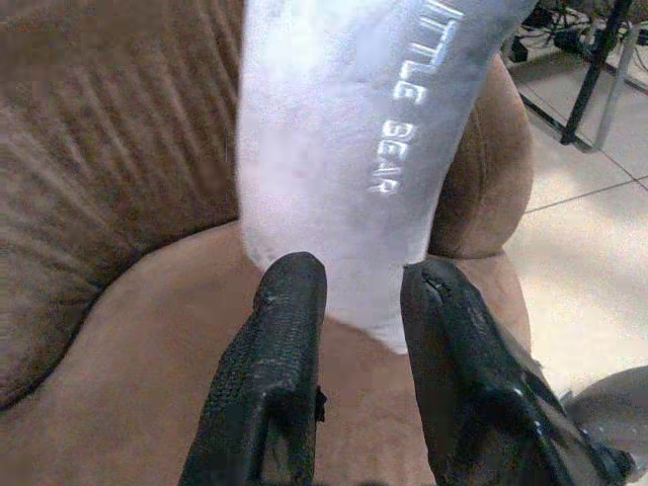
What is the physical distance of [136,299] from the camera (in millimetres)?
629

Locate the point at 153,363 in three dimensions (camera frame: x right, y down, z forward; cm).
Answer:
(-23.3, 16.0, 54.3)

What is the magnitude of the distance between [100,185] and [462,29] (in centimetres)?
54.6

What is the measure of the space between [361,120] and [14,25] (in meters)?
0.529

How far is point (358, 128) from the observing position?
0.882 feet

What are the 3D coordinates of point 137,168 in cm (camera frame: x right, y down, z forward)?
(-28.5, -11.0, 60.9)

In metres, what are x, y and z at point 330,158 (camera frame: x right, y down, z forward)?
(0.000, -0.058, 0.285)

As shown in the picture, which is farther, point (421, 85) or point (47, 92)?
point (47, 92)

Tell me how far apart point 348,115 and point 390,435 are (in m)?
0.363

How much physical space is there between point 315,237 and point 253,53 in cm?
16.9

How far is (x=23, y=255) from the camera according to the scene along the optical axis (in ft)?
1.784

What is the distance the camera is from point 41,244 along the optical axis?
1.840 ft

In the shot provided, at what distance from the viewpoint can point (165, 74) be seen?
22.49 inches

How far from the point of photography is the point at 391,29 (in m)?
0.239

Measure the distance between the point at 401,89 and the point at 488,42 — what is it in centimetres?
7.0

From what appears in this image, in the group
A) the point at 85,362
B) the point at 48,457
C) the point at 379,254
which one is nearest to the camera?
the point at 379,254

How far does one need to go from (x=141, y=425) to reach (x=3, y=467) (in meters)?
0.188

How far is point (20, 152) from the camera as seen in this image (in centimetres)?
53.4

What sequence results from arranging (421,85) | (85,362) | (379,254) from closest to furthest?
(421,85), (379,254), (85,362)

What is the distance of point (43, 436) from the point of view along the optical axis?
0.514 m

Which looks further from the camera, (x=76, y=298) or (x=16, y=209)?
(x=76, y=298)

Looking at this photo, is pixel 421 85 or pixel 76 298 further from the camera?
pixel 76 298

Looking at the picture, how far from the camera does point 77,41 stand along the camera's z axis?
537 mm
